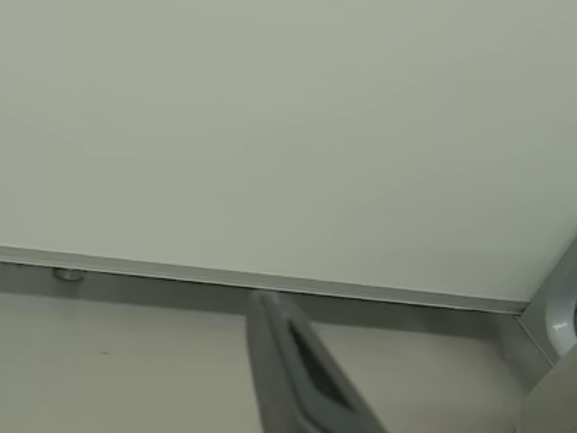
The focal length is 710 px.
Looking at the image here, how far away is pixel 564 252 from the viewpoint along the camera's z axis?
35.67 inches

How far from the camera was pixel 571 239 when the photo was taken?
35.23 inches

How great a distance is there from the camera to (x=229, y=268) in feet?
2.559

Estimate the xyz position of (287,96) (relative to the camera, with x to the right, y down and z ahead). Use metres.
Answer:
(-0.003, -0.110, 0.679)

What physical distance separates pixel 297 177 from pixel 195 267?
143mm

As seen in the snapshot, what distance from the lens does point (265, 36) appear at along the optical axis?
63.9 cm

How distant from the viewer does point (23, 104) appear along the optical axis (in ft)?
1.966

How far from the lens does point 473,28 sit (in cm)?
70.0

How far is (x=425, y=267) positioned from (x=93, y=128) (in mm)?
420

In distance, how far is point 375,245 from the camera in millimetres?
818

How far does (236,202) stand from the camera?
0.732 m

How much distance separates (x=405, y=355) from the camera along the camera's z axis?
2.973 feet

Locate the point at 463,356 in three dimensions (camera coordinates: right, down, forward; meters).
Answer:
(0.209, 0.175, 0.943)

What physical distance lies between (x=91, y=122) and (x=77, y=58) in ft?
0.204

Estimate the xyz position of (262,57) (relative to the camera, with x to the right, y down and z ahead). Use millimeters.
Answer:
(-24, -140, 649)

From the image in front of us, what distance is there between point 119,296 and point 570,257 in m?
0.511

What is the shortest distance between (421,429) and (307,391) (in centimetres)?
76.3
